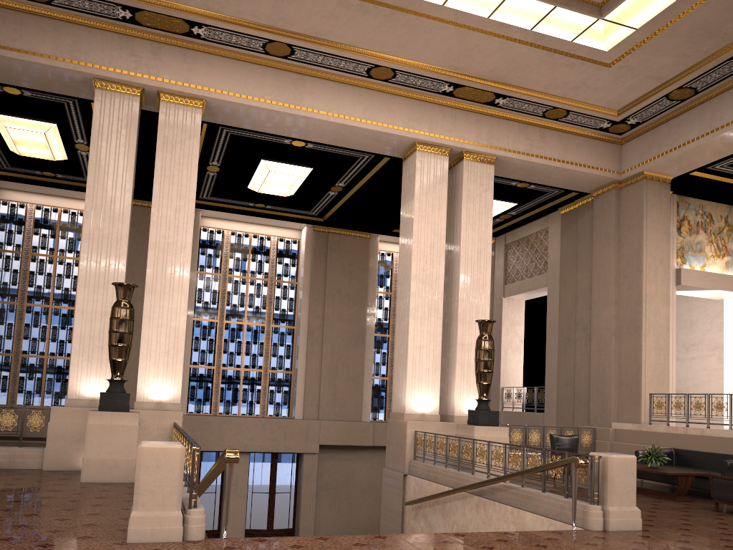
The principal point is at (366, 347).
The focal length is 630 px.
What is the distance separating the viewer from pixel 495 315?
60.8 feet

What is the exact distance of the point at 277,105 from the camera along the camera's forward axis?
1123cm

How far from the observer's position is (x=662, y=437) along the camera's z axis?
11.9 meters

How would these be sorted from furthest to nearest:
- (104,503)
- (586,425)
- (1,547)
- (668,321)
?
(586,425) > (668,321) > (104,503) > (1,547)

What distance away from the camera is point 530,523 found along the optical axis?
7.75m

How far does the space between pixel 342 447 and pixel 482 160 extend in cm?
948

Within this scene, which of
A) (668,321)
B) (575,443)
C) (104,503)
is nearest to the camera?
(104,503)

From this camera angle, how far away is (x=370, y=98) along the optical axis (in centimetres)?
1184

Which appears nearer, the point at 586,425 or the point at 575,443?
the point at 575,443

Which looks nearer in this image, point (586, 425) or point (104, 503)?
point (104, 503)

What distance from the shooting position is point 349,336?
18.6 metres

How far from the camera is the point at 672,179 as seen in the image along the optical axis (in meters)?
13.6

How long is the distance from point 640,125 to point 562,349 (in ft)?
17.3

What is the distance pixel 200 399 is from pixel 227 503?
41.6ft

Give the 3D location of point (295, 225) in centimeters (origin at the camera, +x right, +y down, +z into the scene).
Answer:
(-210, -359, 1856)

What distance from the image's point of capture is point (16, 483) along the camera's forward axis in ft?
26.5

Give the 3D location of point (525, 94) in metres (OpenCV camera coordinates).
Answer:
(3.02, -4.82, 12.00)

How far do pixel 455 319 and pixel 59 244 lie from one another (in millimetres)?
11067

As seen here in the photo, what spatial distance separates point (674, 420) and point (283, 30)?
1128 centimetres

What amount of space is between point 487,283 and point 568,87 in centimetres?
392

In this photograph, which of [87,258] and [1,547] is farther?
[87,258]

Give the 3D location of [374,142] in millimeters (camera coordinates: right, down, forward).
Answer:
(162, -4029, 12383)

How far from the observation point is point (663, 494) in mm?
9794
